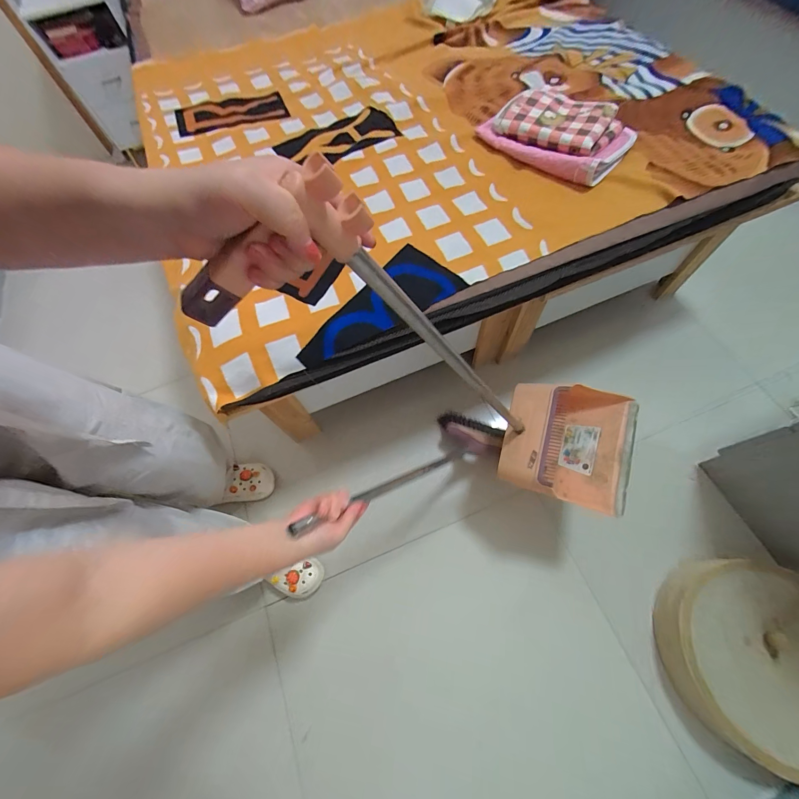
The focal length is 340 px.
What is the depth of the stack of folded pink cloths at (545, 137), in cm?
83.1
